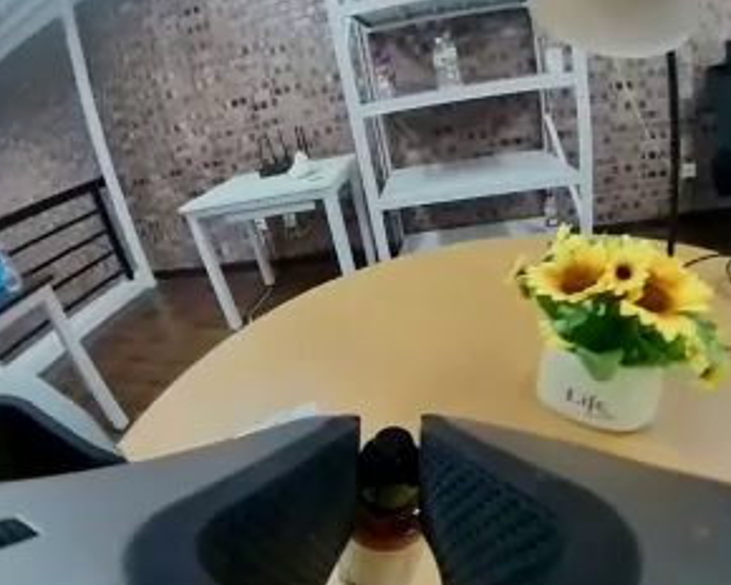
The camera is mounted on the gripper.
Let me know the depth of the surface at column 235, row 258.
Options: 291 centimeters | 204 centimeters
291 centimeters
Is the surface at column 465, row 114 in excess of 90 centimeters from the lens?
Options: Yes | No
Yes
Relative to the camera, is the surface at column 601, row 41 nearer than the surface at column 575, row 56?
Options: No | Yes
Yes
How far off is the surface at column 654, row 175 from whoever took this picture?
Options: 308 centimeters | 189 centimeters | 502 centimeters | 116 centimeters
189 centimeters
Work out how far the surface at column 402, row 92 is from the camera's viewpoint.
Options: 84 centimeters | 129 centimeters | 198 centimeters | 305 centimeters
198 centimeters
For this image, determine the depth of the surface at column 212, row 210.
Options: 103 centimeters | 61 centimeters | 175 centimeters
175 centimeters
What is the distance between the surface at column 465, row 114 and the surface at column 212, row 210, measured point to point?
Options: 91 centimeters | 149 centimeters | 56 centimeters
149 centimeters
